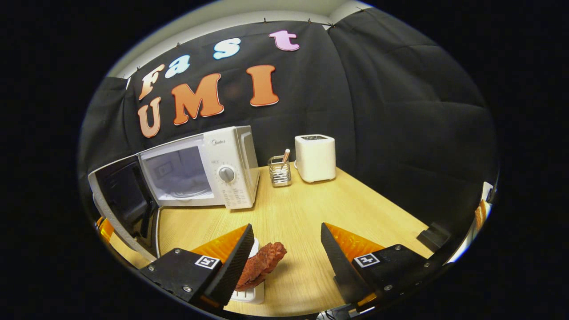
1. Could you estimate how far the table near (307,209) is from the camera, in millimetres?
333 millimetres.
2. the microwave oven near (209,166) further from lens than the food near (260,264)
Yes.
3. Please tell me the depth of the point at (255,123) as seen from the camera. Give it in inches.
28.7 inches.
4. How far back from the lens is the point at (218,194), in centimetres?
36.8 centimetres.
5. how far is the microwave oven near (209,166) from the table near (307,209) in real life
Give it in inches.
10.6 inches.
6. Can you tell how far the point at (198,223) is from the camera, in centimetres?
29.9 centimetres.
